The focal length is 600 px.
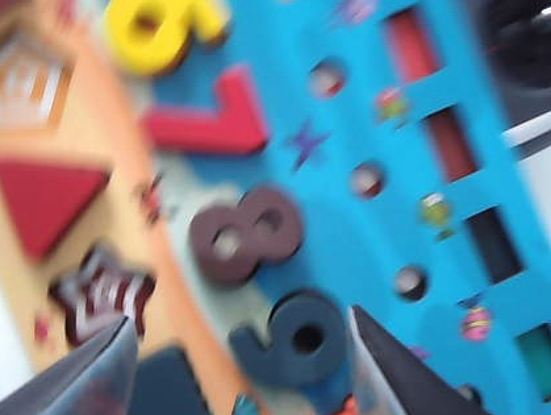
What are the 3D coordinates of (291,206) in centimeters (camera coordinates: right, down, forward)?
(0.5, 0.0, 20.2)

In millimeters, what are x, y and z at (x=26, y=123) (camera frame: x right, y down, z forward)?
(-85, -29, 206)

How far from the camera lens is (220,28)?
20.6cm

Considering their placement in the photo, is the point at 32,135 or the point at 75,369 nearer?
the point at 75,369

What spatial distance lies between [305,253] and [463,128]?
0.072 metres

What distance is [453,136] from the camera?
21.5 cm

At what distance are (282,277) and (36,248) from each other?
8.3 cm

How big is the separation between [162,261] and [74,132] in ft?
0.176

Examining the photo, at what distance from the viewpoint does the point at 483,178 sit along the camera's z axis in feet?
0.699

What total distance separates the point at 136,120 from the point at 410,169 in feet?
0.320

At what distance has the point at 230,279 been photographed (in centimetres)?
19.9

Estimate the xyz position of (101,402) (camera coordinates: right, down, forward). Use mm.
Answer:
(-28, 32, 96)

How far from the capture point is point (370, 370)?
9.3 cm

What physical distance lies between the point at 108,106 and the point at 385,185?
0.100 meters

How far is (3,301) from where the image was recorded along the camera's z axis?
8.21 inches

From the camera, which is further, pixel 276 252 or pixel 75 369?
pixel 276 252

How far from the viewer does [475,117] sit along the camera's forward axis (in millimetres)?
213

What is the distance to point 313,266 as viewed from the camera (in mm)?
207

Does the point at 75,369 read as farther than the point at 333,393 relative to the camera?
No

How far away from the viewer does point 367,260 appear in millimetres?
209

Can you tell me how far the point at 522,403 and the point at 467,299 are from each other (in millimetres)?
41
